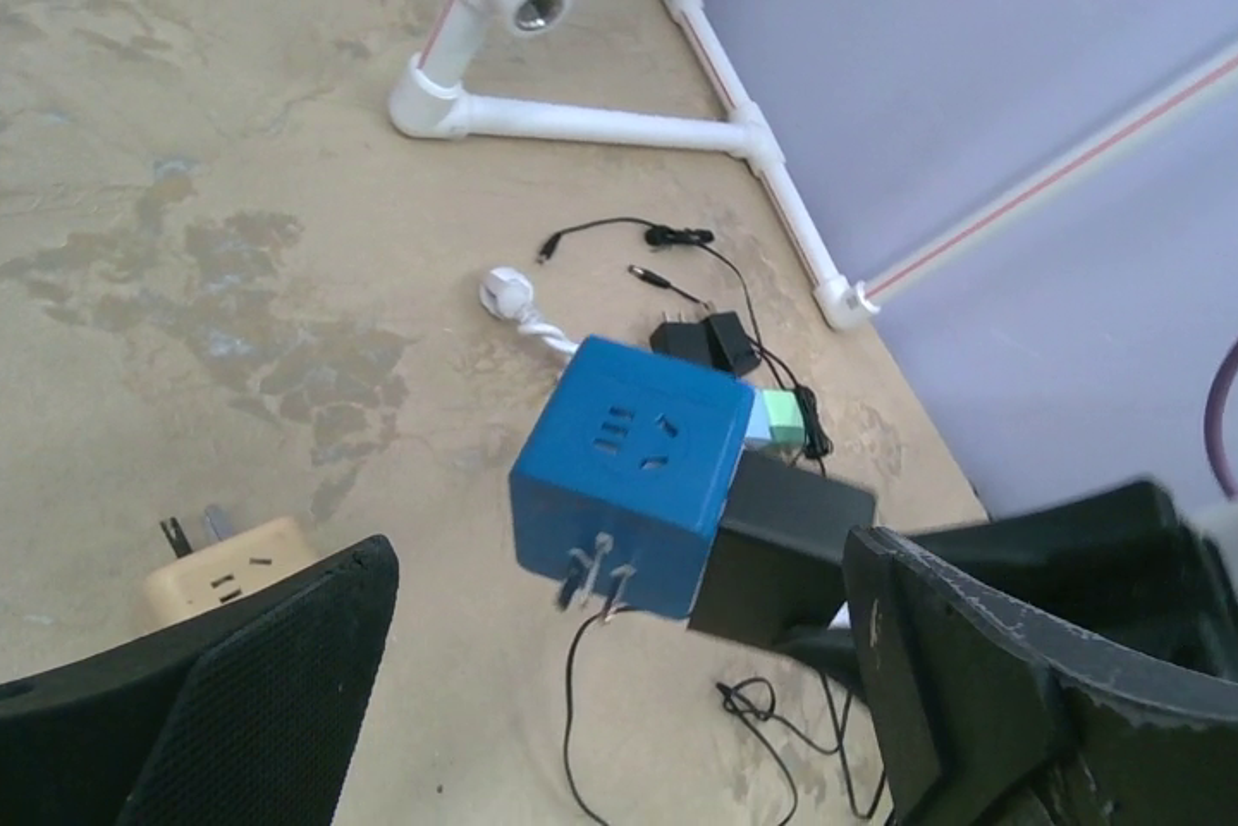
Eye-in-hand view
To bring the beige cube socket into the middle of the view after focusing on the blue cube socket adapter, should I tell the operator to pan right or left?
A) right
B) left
B)
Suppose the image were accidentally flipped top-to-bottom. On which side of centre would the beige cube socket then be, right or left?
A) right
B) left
B)
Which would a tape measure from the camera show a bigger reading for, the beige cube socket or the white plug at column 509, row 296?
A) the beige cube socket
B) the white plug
B)
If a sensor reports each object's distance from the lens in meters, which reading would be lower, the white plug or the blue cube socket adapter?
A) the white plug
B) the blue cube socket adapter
B)
